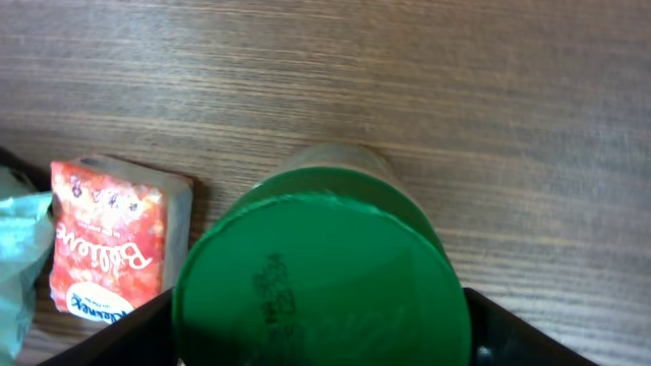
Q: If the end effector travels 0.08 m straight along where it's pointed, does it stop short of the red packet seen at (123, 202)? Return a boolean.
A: False
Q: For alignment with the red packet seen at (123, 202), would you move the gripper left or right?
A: Left, judging by the image.
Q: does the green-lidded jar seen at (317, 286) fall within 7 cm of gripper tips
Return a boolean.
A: True
